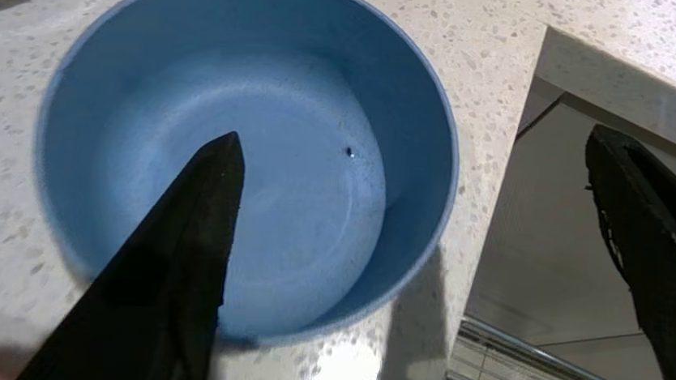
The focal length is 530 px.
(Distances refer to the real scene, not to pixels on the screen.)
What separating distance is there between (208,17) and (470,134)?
0.370 ft

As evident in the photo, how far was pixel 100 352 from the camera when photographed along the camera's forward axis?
0.238ft

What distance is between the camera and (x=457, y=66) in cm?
22.9

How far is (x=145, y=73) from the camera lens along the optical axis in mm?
191

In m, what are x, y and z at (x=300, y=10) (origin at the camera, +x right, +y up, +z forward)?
(-0.013, 0.065, 0.190)

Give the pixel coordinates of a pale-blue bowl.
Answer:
(252, 151)

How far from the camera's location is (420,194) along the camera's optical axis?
18.3cm

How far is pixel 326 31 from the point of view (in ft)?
0.638

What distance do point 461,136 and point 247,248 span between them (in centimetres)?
9.8

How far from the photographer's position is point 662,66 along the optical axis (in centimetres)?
24.5

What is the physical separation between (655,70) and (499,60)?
0.082m

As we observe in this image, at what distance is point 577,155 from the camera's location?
0.336 meters

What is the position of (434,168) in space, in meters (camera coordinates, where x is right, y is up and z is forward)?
(0.033, 0.008, 0.178)

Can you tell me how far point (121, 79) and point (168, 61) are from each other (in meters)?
0.018

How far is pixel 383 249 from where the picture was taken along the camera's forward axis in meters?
0.187
